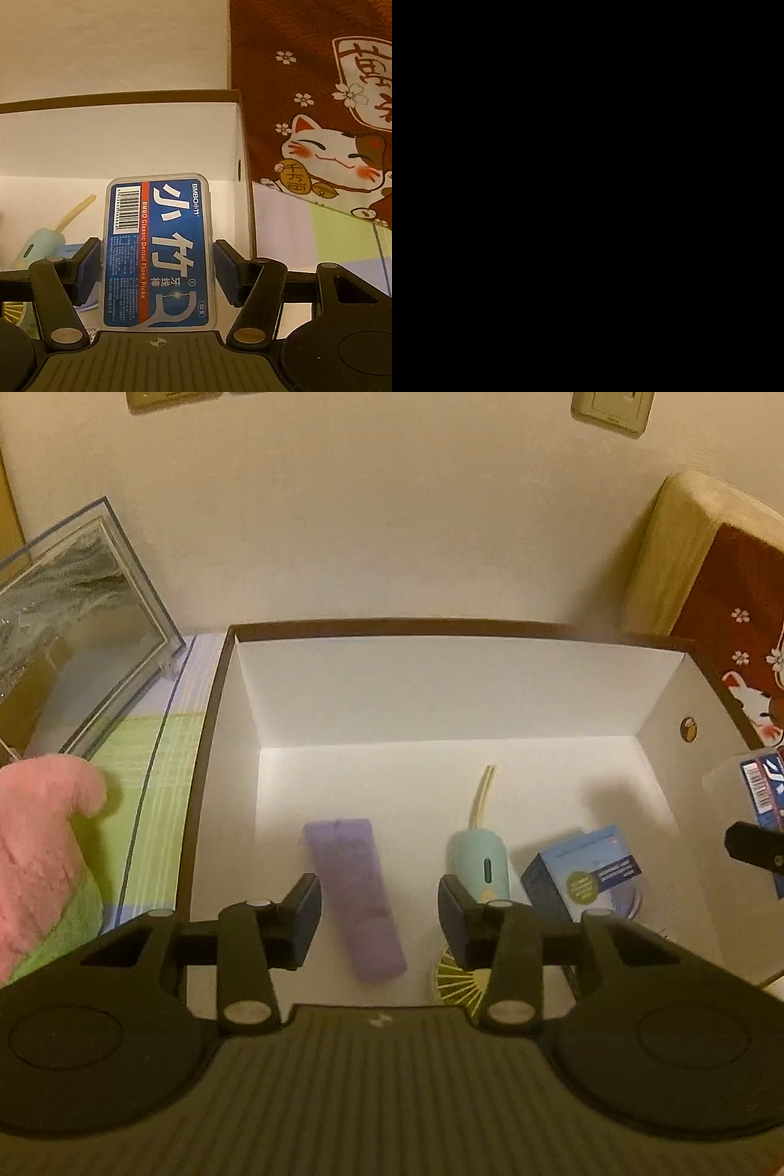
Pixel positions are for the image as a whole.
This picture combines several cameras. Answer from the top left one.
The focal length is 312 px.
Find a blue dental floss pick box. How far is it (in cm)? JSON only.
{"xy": [161, 250], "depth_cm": 12.7}
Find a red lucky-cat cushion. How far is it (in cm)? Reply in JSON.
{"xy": [354, 99], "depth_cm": 21.6}
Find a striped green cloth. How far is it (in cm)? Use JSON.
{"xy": [346, 245], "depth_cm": 26.4}
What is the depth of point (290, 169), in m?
0.297
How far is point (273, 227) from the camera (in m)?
0.296
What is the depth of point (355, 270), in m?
0.243
